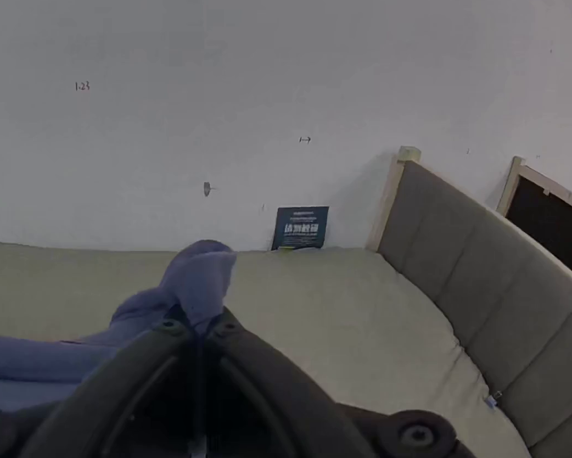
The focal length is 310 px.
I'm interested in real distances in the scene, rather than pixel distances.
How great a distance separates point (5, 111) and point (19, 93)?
70 millimetres

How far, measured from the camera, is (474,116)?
41.96 inches

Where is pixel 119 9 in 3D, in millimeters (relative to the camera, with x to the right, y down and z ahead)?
(-366, -508, 522)

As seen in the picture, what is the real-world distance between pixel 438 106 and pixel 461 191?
0.406 meters

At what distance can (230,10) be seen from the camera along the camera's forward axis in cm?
61.8

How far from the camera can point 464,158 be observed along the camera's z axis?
1149 mm

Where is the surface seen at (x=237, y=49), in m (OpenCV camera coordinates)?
(-0.102, -0.440, 0.674)

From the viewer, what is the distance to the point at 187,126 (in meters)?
0.734

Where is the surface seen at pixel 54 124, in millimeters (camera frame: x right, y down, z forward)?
(-582, -252, 603)

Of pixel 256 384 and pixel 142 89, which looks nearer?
pixel 256 384

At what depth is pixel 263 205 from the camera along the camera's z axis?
0.933 metres

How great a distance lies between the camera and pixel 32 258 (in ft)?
2.196

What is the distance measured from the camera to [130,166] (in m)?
0.737

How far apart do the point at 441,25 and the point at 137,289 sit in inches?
47.81

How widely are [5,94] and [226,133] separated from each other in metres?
0.618

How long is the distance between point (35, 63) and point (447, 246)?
3.747 ft

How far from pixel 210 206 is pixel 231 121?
0.255m

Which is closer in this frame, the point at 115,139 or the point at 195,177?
the point at 115,139

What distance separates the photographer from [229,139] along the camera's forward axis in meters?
0.793

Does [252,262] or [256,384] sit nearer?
[256,384]

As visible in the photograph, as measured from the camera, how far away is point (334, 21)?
71.6cm

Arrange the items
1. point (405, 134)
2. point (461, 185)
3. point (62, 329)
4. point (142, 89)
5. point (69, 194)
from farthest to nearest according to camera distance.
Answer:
point (461, 185) → point (405, 134) → point (69, 194) → point (142, 89) → point (62, 329)

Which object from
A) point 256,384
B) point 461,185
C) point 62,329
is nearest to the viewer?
point 256,384
